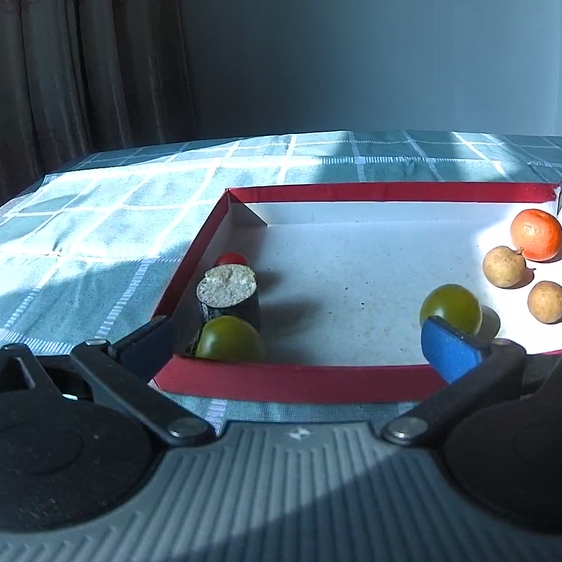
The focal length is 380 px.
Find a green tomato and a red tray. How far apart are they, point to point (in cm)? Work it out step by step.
Green tomato: at (229, 338), depth ≈ 16.6 cm
Red tray: at (289, 383), depth ≈ 15.4 cm
Gap in the image plane ≈ 3.3 cm
Depth gap = 16.6 - 15.4 = 1.2 cm
Straight-line distance = sqrt(gap in the image plane^2 + depth gap^2) = sqrt(3.3^2 + 1.2^2) = 3.5 cm
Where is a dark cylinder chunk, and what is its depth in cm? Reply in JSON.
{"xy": [229, 295], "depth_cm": 19.6}
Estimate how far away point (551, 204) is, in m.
0.299
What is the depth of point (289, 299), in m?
0.236
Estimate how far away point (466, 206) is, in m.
0.306
